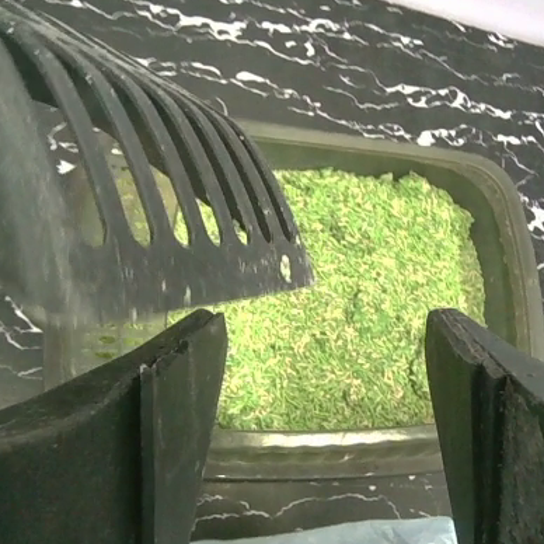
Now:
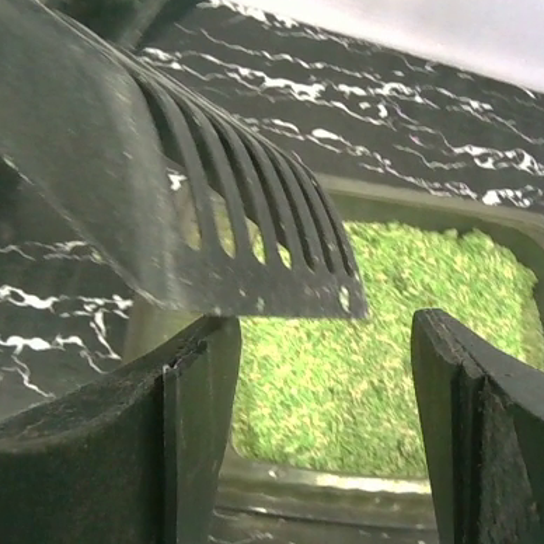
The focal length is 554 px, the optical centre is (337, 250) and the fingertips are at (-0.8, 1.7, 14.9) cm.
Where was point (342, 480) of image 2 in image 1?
[290, 438]
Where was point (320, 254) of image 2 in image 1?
[254, 222]
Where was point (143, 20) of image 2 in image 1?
out of view
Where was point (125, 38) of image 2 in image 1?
out of view
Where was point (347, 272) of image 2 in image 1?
[286, 238]
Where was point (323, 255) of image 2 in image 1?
[258, 224]
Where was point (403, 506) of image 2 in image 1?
[352, 457]
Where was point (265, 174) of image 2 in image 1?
[183, 136]
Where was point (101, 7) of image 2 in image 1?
out of view
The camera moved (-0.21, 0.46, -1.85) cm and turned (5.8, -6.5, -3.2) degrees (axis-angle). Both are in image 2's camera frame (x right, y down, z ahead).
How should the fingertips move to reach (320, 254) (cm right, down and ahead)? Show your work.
Match in image 1: (254, 222)
Lens distortion: small
Corrected for the turn = (254, 222) rotated by (-5.8, 6.5, 3.2) degrees = (318, 275)
Parallax in y = 275 - 254 = 21 px
Pixels from centre = 275 - 250 = 25 px
Depth = (focal length · move down - pixels from centre · move ahead) / parallax = (554 · 0.46 - 25 · (-1.85)) / 21 = (254.84 - (-46.25)) / 21 = 301.09 / 21 = 14.3 cm
Right of the camera = (x - centre x) · depth / focal length = (320 - 337) · 14.3 / 554 = -0.4 cm
Down from the camera = (y - centre y) · depth / focal length = (254 - 250) · 14.3 / 554 = 0.1 cm
Offset = (right, down, depth) - fingertips = (-0.4, 0.1, 14.3) - (-0.8, 1.7, 14.9) = (0.4, -1.6, -0.6) cm
Would closing now pinch that exact spot? maybe
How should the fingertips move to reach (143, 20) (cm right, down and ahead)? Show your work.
Match in image 1: out of view, so can't triangulate
Estimated depth ≈ 19.7 cm
Right of the camera ≈ -7.0 cm
Down from the camera ≈ -8.3 cm
Offset = (right, down, depth) - fingertips = (-7.0, -8.3, 19.7) - (-0.8, 1.7, 14.9) = (-6.2, -10.0, 4.8) cm
Would closing now pinch that exact spot? no
